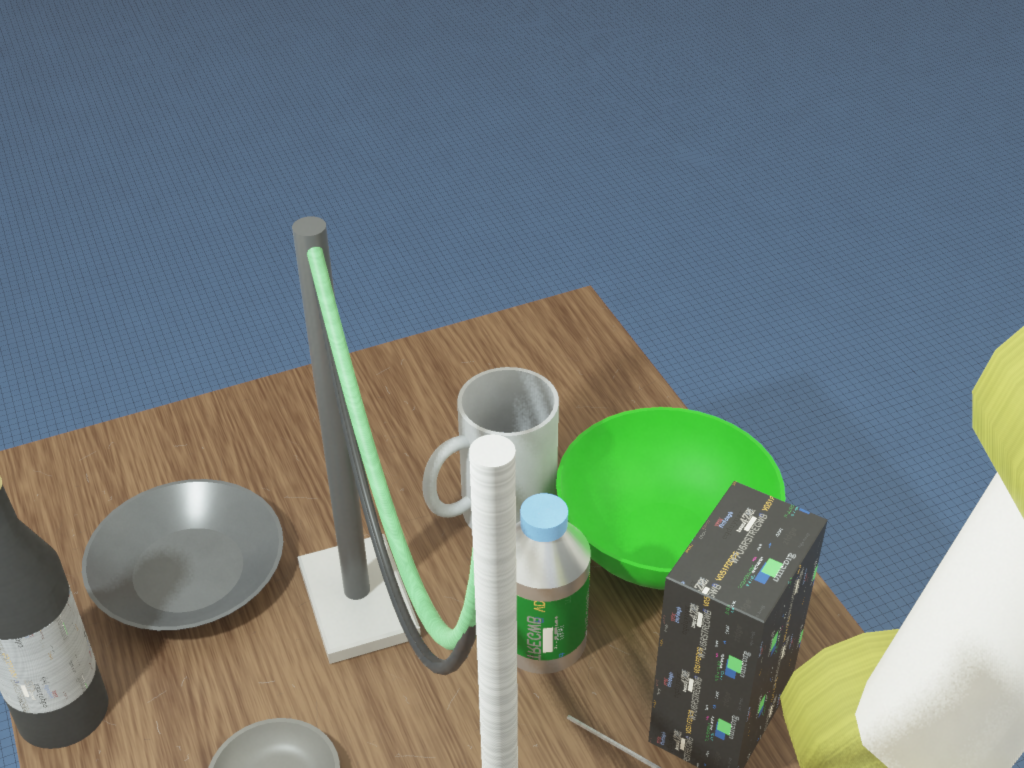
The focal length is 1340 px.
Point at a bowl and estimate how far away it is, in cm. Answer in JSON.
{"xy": [655, 485], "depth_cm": 103.6}
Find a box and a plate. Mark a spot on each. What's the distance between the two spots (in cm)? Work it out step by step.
Box: at (733, 627), depth ≈ 75.7 cm
Plate: at (182, 554), depth ≈ 99.2 cm
Gap across the image ≈ 36.8 cm
Depth gap = 99.2 - 75.7 = 23.5 cm
Distance = √(gap across the image² + depth gap²) = √(36.8² + 23.5²) = 43.7 cm
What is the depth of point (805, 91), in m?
2.739
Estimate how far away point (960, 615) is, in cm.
58.5
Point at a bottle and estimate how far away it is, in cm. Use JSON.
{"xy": [550, 586], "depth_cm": 85.5}
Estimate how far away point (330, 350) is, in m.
0.769
